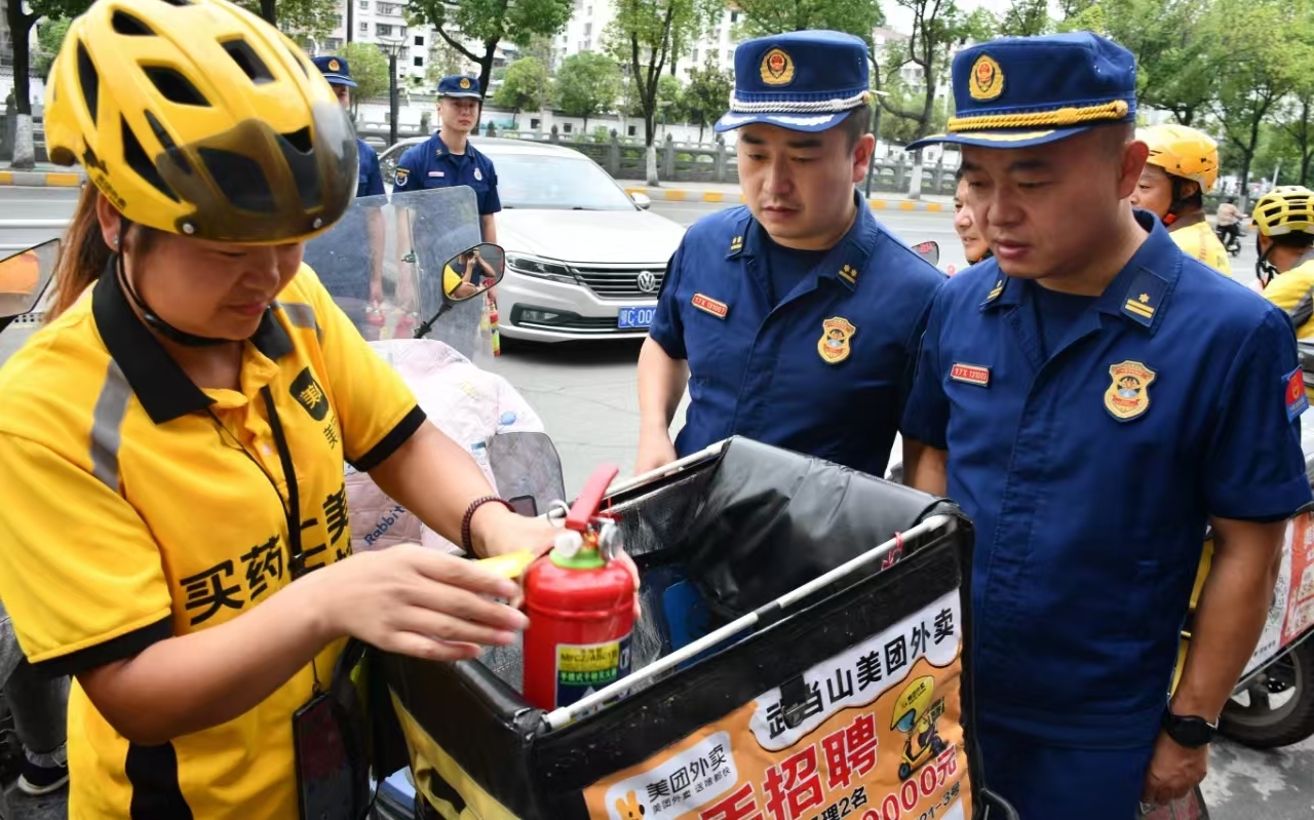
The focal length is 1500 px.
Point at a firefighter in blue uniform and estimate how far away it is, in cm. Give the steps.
Location: (791, 276)
Endpoints: (772, 441), (819, 32)
Size in the image = √((819 - 772)² + (441 - 32)²) = 412 px
Physical size ≈ 71.4 cm
Depth = focal length × physical size / size in the image = 1500 × 71.4 / 412 = 260.0 cm
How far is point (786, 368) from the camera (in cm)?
259.1
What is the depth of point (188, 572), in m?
1.693
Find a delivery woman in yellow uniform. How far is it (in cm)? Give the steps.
Location: (1182, 190)
Endpoints: (1163, 125), (1215, 270)
Size in the image = √((1215 - 1163)² + (270 - 125)²) = 154 px
Physical size ≈ 40.7 cm
Depth = focal length × physical size / size in the image = 1500 × 40.7 / 154 = 396.4 cm
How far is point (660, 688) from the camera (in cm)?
157.9
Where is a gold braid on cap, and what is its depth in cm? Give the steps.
Location: (1041, 117)
Endpoints: (949, 126), (1126, 109)
Size in the image = √((1126 - 949)² + (126 - 109)²) = 178 px
Physical size ≈ 24.7 cm
Depth = focal length × physical size / size in the image = 1500 × 24.7 / 178 = 208.1 cm
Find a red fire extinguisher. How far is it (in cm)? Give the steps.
Location: (577, 608)
Endpoints: (562, 704), (601, 468)
Size in the image = √((601 - 562)² + (704 - 468)²) = 239 px
Physical size ≈ 26.4 cm
Depth = focal length × physical size / size in the image = 1500 × 26.4 / 239 = 165.7 cm
